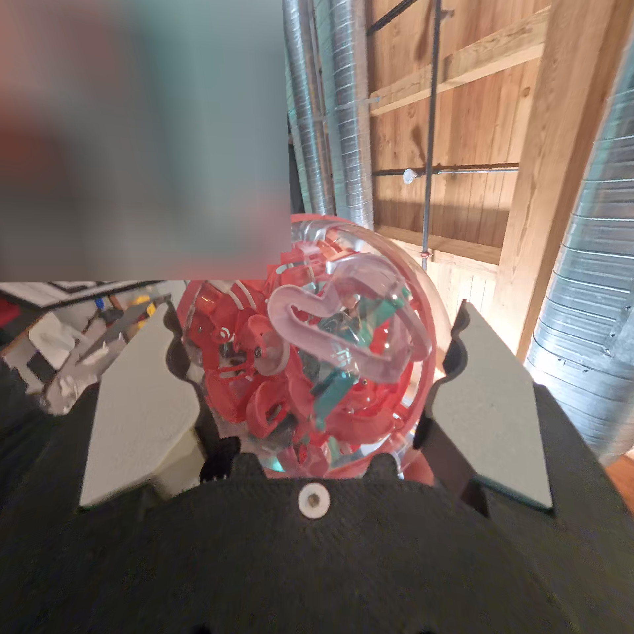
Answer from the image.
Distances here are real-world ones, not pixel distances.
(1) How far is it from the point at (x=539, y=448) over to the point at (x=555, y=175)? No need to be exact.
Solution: 170 centimeters
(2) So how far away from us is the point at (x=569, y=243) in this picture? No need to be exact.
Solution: 103 centimeters
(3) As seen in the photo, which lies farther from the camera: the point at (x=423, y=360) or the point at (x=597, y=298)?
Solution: the point at (x=597, y=298)
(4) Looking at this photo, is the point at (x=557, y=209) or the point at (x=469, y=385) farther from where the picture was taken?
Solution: the point at (x=557, y=209)
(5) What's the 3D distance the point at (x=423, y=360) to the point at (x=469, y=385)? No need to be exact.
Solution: 6 centimeters
